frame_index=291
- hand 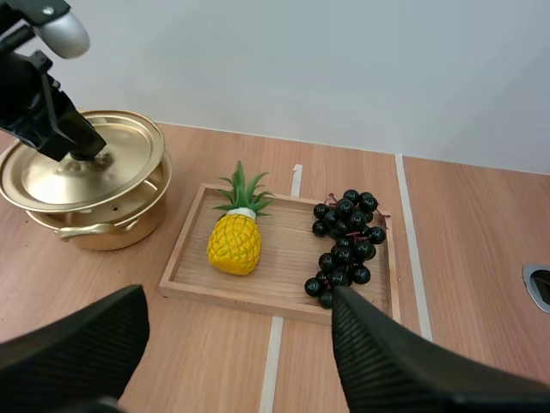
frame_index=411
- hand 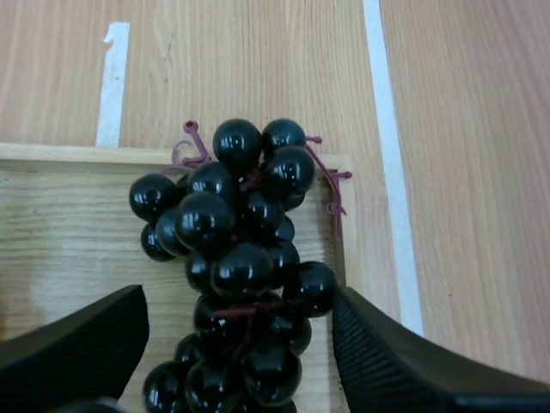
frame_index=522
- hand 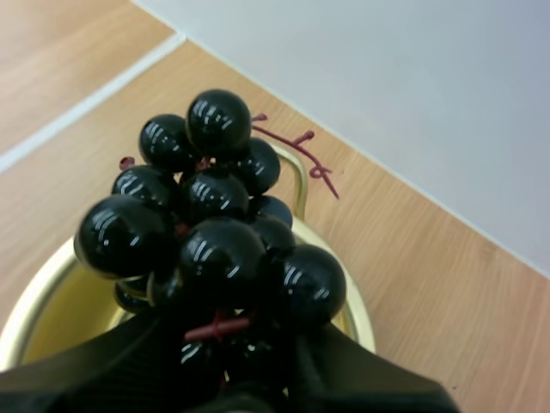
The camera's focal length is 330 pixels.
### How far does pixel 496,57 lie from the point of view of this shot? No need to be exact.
That's 0.24 m.

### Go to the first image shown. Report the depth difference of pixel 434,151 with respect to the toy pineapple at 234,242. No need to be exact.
About 0.19 m.

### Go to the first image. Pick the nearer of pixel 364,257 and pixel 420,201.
Pixel 364,257 is in front.

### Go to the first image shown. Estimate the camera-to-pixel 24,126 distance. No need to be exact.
0.28 m, roughly.

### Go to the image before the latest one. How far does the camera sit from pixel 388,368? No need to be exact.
Somewhere near 0.07 m.

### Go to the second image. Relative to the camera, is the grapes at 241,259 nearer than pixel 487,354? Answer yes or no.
yes

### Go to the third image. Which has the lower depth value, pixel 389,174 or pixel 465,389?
Closer: pixel 465,389

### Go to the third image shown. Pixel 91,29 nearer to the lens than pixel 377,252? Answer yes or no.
no

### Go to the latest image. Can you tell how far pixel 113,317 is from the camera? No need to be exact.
Estimated at 0.20 m.

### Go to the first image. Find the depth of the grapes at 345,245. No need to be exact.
Looks like 0.38 m.

